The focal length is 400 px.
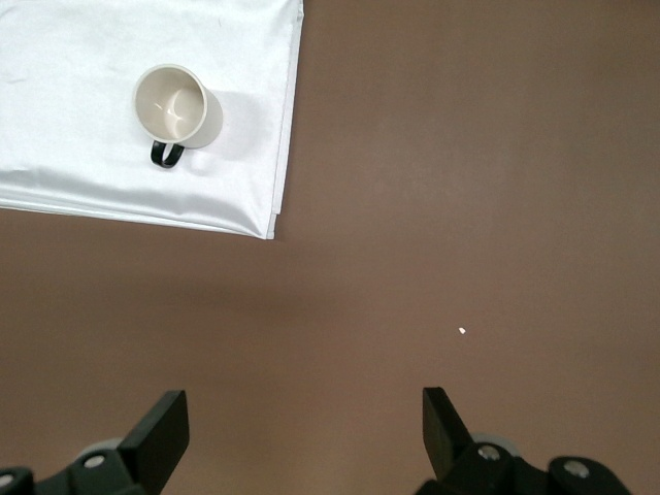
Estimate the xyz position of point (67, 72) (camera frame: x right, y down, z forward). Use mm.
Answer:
(-382, -254, 569)

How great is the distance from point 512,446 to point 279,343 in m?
0.391

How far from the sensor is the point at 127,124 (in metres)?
0.574

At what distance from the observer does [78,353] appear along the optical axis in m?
0.612

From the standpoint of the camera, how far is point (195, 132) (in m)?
0.503

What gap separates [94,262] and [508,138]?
63.5 centimetres

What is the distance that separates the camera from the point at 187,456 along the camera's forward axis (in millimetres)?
625

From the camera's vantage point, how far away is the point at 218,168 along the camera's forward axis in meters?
0.574

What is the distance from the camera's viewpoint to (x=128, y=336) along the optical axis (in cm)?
60.8

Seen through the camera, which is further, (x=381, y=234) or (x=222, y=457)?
(x=222, y=457)

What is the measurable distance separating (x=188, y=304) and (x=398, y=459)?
0.402m

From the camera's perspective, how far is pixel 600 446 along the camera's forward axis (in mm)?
606

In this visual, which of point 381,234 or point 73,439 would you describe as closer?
point 381,234

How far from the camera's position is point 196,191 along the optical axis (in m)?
0.576

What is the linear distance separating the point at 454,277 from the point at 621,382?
0.990 ft

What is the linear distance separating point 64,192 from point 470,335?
2.095ft

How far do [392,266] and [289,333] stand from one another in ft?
0.604

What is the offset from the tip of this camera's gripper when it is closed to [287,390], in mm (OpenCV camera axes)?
(-59, 157, 446)

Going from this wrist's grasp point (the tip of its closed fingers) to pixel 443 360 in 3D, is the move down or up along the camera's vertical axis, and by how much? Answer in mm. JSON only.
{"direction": "down", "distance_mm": 108}

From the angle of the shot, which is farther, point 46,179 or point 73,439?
point 73,439

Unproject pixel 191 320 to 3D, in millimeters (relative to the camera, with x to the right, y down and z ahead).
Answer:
(-214, 108, 603)

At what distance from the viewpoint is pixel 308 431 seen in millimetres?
616

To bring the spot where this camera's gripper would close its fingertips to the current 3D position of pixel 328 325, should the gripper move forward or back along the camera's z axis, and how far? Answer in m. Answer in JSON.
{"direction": "forward", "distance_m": 0.435}

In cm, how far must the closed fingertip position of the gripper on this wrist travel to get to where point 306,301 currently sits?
43.3

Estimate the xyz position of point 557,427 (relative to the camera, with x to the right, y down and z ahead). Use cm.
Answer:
(34.4, 27.3, 60.5)
